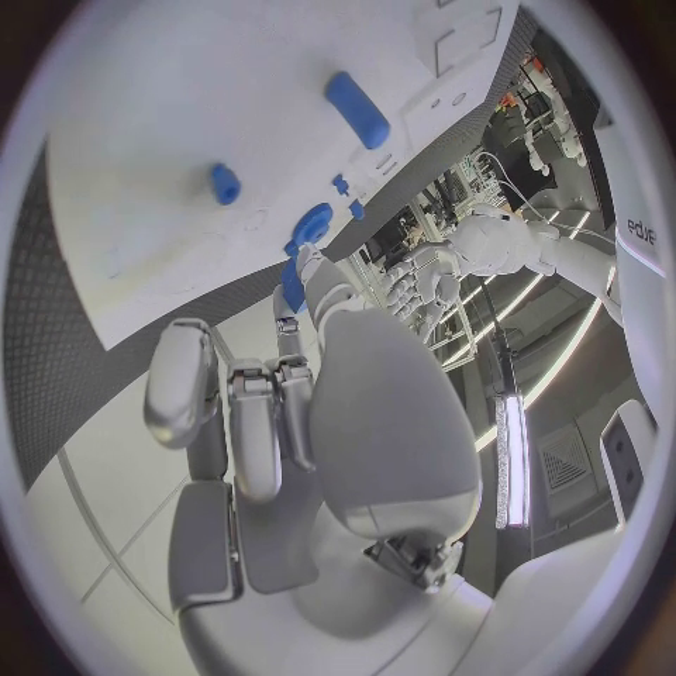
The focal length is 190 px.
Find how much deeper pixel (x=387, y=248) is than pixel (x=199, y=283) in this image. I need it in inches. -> About 63.7 inches
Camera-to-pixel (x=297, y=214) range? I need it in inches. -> About 8.1 inches
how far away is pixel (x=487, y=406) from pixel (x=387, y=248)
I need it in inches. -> About 87.9 inches
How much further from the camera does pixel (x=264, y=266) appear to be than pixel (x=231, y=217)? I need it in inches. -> About 5.6 inches
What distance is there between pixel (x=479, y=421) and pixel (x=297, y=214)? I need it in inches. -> About 117.0 inches
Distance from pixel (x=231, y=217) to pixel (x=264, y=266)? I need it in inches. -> About 5.6 inches
